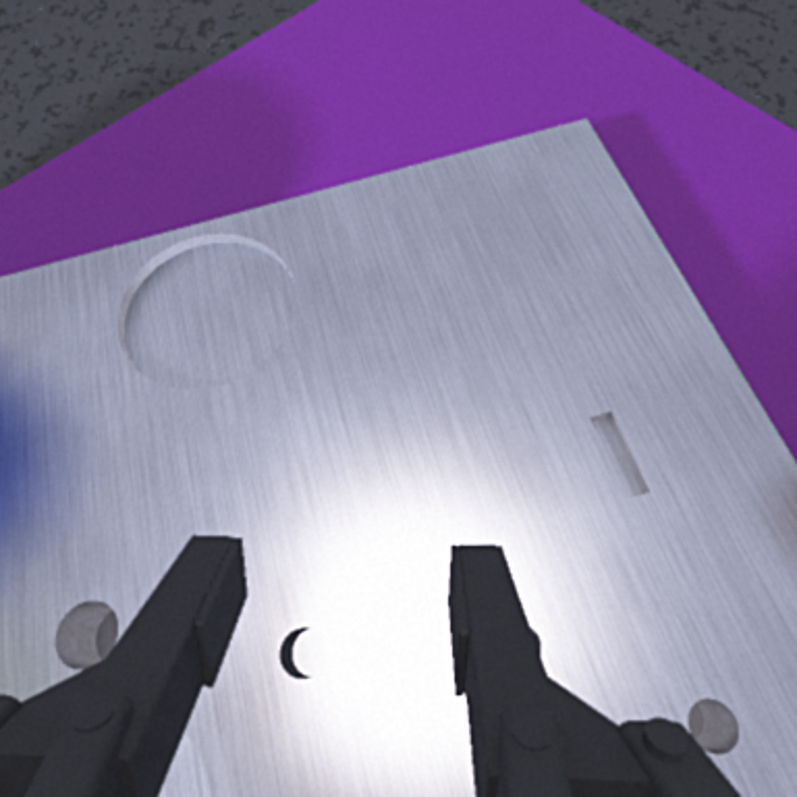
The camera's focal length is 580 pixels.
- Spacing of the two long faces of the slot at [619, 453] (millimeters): 6
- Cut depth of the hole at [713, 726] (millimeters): 16
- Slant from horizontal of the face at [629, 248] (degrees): 0
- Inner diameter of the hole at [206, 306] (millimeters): 50
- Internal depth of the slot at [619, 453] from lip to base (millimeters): 4
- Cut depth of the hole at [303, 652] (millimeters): 14
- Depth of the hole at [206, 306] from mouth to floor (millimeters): 4
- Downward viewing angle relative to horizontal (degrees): 67
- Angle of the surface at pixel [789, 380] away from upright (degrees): 90
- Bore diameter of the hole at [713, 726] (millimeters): 10
